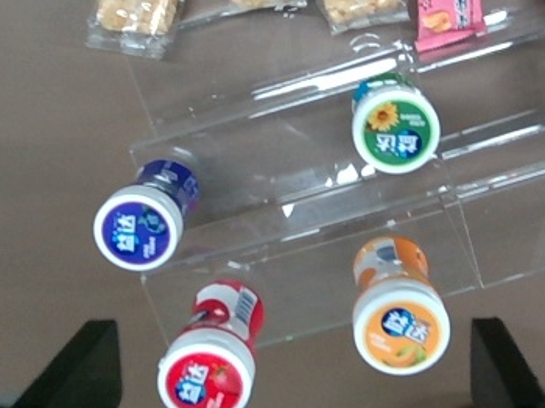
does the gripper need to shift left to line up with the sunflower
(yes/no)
No.
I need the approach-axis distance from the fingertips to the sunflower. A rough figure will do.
0.23 meters.
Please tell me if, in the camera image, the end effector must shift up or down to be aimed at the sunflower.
Up.
